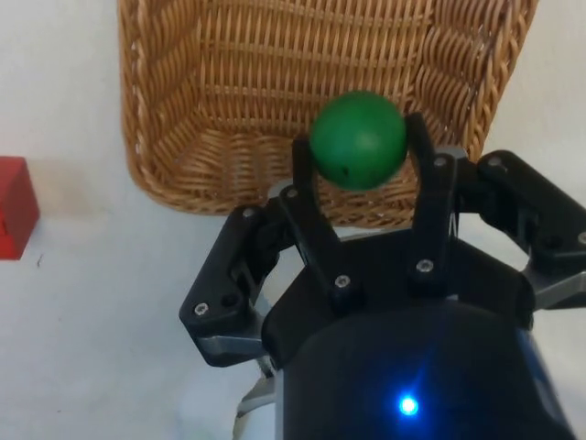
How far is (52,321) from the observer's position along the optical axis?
482 mm

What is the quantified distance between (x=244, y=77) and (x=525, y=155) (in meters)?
0.201

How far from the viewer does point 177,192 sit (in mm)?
321

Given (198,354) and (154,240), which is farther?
(198,354)

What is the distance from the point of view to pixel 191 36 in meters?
0.304

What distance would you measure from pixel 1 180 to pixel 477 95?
28.9cm

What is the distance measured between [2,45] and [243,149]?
15.0 centimetres

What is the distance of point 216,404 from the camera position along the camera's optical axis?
574mm

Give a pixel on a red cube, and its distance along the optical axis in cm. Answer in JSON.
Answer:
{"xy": [14, 207], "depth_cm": 35.8}

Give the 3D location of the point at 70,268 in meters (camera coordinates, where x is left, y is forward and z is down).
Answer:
(0.177, 0.442, 0.030)

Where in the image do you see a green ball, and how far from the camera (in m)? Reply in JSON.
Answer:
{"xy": [357, 138], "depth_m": 0.197}

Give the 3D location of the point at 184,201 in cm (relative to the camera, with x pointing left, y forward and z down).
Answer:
(6.4, 32.0, -1.6)

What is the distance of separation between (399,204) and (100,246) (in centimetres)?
23.2

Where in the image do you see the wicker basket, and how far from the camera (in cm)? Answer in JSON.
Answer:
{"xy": [174, 102], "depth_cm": 31.1}

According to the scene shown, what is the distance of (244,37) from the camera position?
0.312m

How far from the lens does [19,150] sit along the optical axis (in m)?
0.371

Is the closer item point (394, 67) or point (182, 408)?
point (394, 67)

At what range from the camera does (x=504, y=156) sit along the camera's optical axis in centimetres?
18.1

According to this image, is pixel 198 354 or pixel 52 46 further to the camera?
pixel 198 354

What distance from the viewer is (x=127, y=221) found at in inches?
16.26
